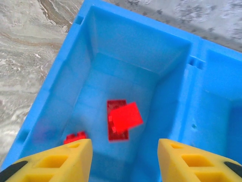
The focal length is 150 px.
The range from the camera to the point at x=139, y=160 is 22.3cm.
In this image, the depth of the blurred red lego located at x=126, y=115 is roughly 20.7cm.
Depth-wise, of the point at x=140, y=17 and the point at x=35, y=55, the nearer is the point at x=140, y=17.
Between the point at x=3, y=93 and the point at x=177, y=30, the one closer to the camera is the point at x=177, y=30.
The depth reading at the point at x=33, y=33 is 27.9cm.
